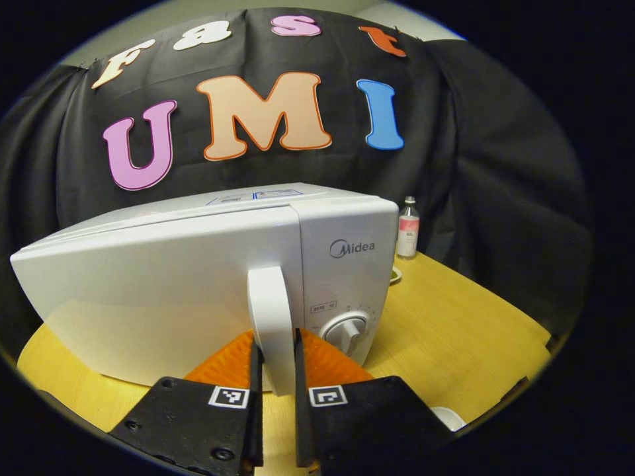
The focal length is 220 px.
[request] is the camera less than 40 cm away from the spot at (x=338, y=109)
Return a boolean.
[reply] False
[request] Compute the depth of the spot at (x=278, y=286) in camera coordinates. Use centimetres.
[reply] 9.9 cm from the camera.
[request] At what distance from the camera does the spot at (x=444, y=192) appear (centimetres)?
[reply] 68.1 cm or so.
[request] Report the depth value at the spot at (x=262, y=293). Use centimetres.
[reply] 9.5 cm or so.
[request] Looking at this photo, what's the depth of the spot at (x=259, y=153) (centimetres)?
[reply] The spot at (x=259, y=153) sits about 48.6 cm away.
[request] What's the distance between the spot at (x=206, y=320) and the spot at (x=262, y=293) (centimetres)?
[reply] About 5.3 cm apart.
